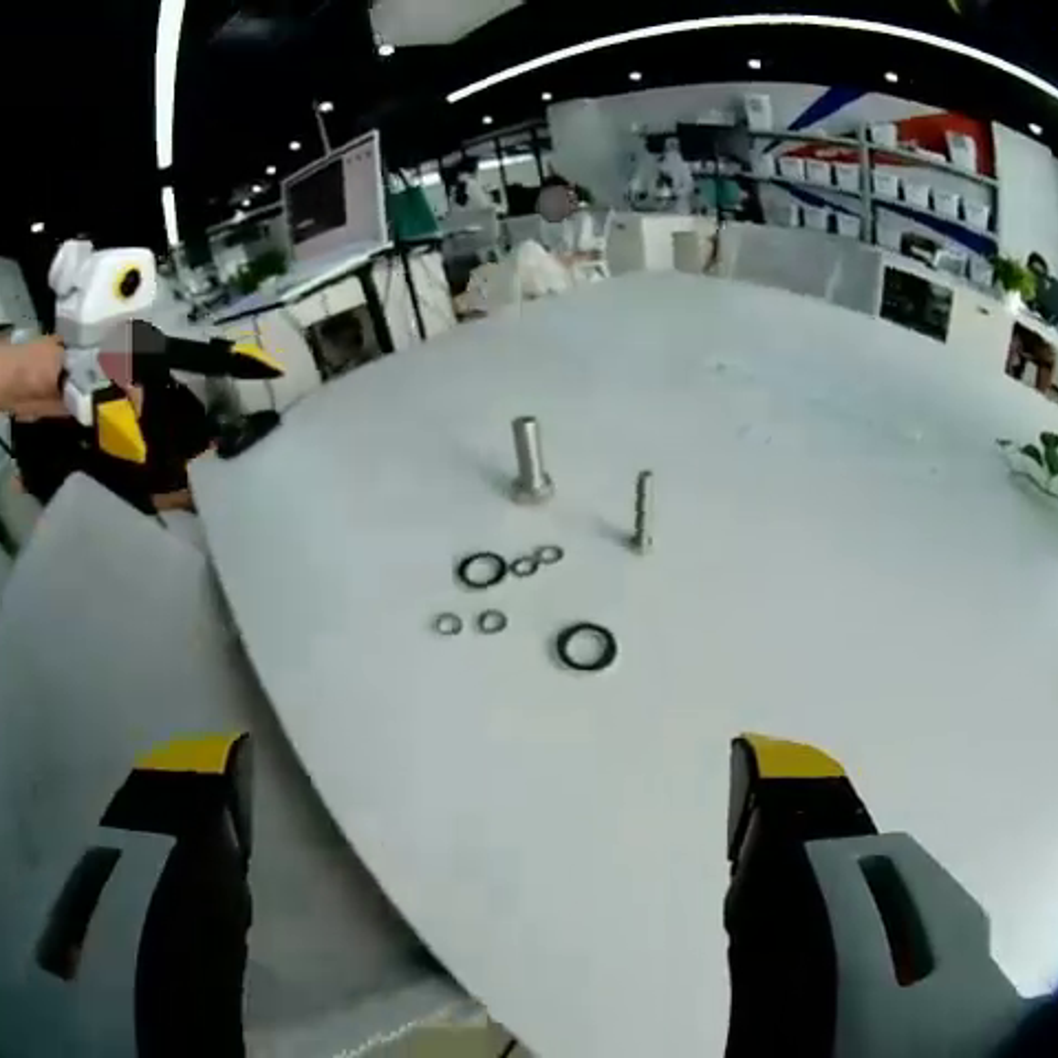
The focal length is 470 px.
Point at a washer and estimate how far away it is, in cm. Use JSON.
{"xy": [600, 633], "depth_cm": 25.5}
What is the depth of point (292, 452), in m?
0.52
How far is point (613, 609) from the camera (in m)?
0.27
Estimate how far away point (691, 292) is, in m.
0.80
